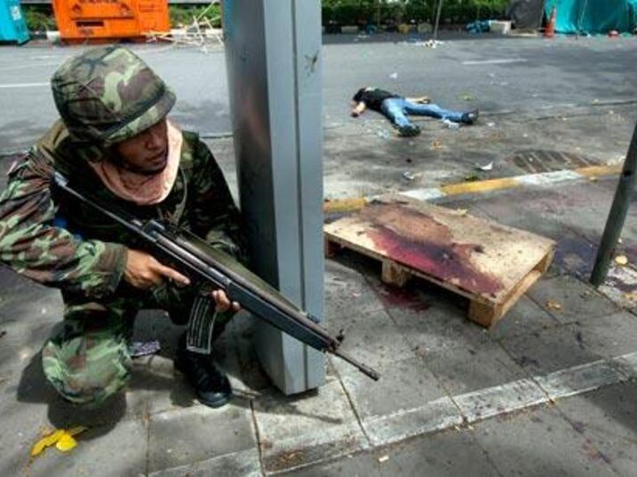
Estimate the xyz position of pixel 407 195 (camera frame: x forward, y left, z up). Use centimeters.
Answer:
(412, -69, 34)

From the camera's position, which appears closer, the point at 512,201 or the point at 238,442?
the point at 238,442

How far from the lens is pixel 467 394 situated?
228cm

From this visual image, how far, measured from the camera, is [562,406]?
2209 mm

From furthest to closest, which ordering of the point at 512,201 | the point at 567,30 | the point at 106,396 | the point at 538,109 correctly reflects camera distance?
the point at 567,30 → the point at 538,109 → the point at 512,201 → the point at 106,396

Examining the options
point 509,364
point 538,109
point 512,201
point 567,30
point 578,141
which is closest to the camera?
point 509,364

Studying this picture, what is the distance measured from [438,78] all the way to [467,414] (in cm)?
769

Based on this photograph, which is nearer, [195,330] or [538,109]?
[195,330]

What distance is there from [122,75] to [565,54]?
40.2 ft

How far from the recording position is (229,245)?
2.11 metres

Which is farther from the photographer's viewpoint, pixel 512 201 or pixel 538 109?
pixel 538 109

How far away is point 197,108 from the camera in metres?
6.81

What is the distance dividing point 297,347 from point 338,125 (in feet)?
14.5

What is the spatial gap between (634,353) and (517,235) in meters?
0.88

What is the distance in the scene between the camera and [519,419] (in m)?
2.15

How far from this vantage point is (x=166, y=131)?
185 cm

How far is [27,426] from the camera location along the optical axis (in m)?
2.15

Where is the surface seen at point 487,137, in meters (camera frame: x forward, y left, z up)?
(5.71, -1.84, 1.10)

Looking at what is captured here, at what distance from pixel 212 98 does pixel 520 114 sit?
4.06m

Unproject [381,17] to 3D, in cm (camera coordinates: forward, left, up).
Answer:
(1634, -194, 684)

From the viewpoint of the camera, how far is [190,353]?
228 centimetres

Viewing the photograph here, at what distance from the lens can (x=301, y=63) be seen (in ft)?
5.18

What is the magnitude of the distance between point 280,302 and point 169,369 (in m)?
0.93
